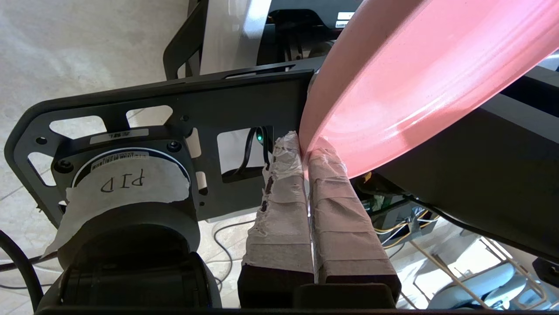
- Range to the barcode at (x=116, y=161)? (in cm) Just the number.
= 20.0
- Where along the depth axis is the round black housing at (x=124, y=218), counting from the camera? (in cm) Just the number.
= 15.6
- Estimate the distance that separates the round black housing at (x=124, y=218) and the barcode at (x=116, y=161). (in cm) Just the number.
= 6.1
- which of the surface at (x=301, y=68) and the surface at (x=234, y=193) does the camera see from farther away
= surface at (x=234, y=193)
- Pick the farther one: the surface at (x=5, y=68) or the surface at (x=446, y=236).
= surface at (x=446, y=236)
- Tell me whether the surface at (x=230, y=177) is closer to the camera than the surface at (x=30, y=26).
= yes
